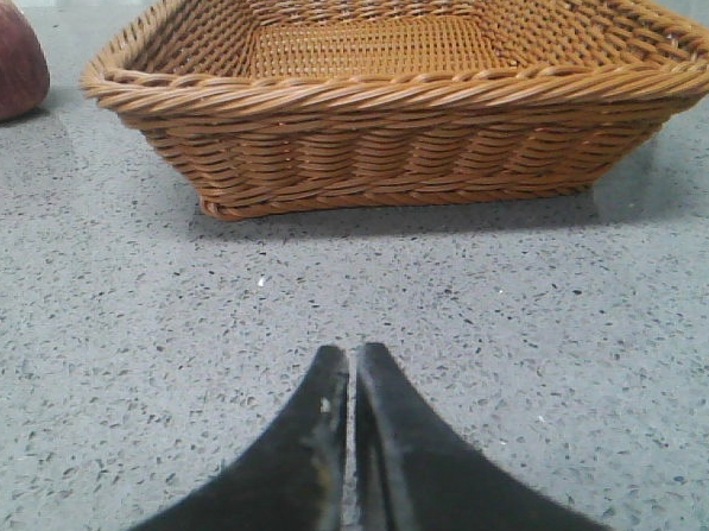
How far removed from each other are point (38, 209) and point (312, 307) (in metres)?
0.15

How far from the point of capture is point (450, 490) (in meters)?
0.06

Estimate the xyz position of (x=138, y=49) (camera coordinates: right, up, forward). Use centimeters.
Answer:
(-8.9, 8.9, 24.0)

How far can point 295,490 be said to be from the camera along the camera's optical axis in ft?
0.21

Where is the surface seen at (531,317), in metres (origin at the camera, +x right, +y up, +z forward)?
(0.059, -0.017, 0.199)

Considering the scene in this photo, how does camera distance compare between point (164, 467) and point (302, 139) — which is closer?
point (164, 467)

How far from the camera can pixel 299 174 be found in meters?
0.23

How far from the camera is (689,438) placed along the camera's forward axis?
15.9 cm

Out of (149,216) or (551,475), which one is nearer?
(551,475)

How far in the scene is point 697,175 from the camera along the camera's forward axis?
0.27m

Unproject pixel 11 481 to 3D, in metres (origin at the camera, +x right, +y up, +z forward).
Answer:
(-0.089, -0.056, 0.153)

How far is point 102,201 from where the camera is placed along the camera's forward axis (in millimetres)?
268

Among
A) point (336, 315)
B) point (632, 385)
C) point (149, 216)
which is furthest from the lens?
point (149, 216)

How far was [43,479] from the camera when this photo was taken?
15.4 cm

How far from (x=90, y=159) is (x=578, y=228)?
9.47 inches

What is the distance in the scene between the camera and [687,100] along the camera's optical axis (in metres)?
0.20

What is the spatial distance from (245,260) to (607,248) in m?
0.14

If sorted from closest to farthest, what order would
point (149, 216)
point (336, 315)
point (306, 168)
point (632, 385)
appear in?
point (632, 385)
point (336, 315)
point (306, 168)
point (149, 216)

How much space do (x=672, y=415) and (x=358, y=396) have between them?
0.11m

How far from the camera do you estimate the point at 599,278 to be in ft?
0.70

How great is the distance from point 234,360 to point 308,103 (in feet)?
0.28

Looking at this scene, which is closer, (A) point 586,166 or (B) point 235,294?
(B) point 235,294

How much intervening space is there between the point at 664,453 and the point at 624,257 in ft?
0.29
